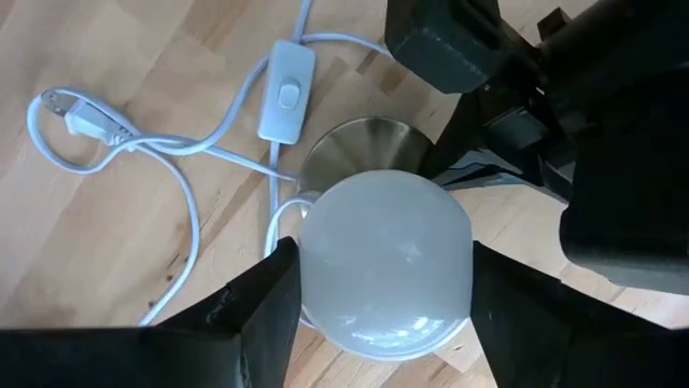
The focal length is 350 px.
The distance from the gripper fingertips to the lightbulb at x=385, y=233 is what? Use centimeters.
~1.6 centimeters
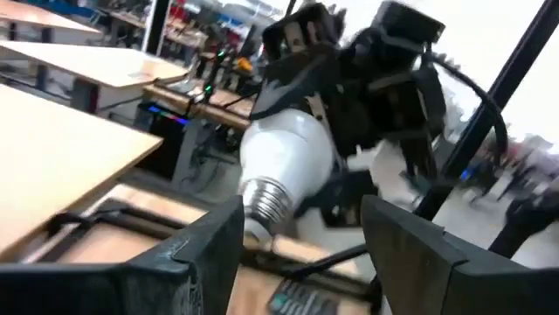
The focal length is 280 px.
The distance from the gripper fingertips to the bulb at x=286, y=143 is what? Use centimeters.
~6.0 centimeters
